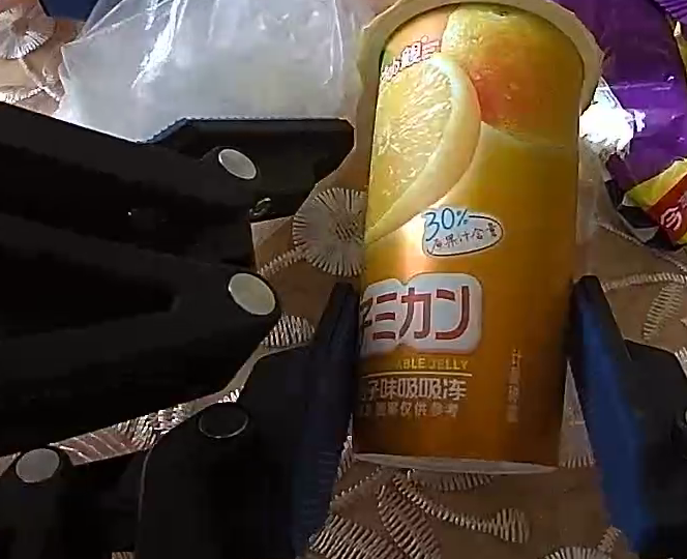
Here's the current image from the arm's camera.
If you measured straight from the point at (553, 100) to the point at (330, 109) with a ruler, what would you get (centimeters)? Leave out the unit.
4.6

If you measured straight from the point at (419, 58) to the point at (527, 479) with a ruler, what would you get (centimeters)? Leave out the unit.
8.8

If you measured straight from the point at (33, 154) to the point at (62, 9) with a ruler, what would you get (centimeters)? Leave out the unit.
6.9

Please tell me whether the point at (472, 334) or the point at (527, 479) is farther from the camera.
point at (527, 479)

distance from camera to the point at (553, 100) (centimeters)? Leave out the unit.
11.0

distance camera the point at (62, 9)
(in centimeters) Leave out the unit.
12.5

